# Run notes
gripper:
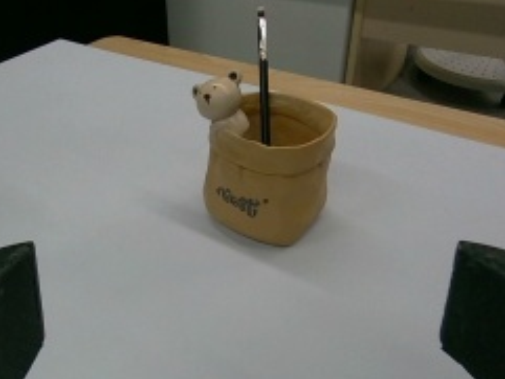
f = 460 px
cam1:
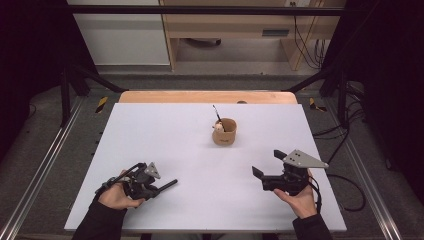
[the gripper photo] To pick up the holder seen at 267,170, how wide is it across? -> 7.3 cm
